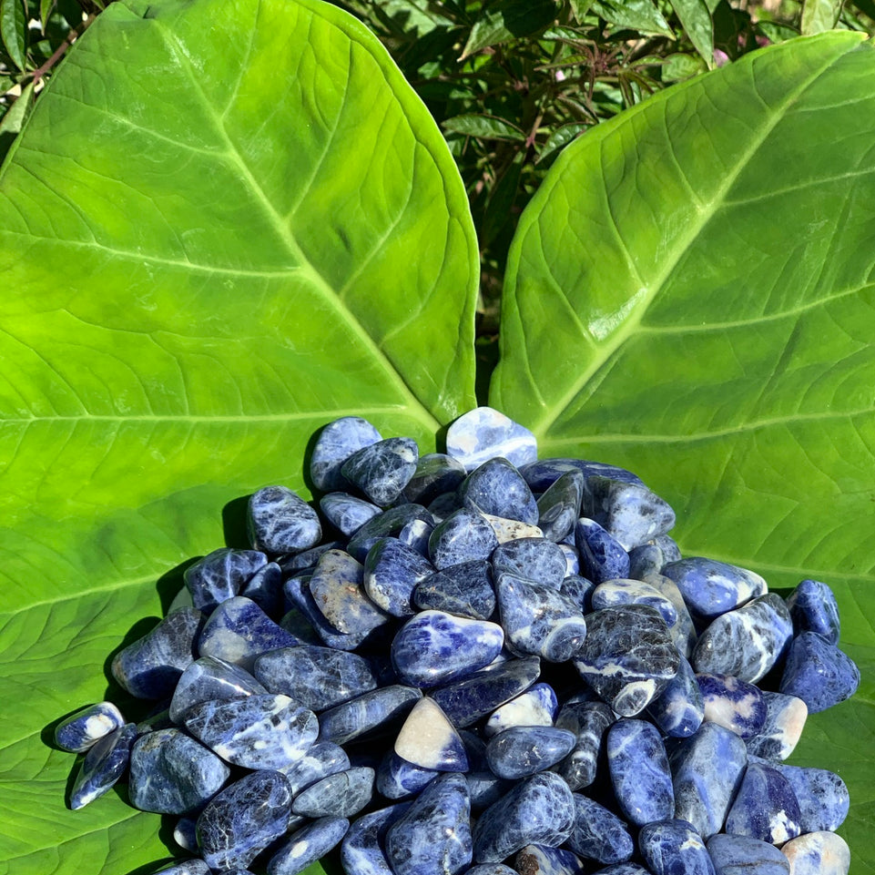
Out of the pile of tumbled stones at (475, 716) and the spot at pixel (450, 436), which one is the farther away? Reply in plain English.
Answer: In terms of distance to the camera, between the pile of tumbled stones at (475, 716) and the spot at pixel (450, 436) the larger belongs to the spot at pixel (450, 436).
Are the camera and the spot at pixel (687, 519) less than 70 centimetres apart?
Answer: Yes
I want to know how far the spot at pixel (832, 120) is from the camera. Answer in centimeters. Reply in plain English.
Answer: The distance between the camera and the spot at pixel (832, 120) comes out to 43.7 centimetres.
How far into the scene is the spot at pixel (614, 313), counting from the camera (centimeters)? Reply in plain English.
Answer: Seen from the camera, the spot at pixel (614, 313) lies at a depth of 45.6 centimetres.
